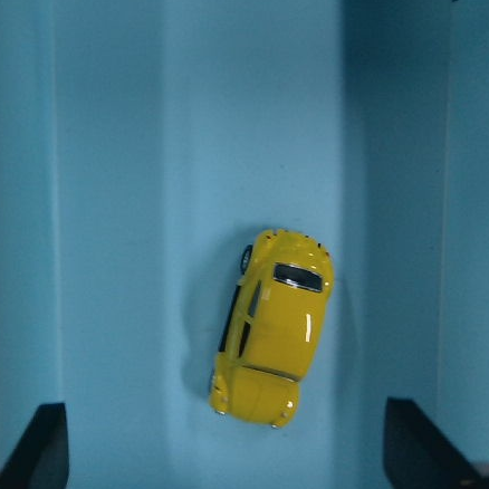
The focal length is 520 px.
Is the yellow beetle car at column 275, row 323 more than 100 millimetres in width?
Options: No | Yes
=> No
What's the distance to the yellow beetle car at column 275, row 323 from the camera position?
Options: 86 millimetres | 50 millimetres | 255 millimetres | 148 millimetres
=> 255 millimetres
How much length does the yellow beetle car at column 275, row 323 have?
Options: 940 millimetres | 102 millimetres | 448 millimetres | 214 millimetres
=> 102 millimetres
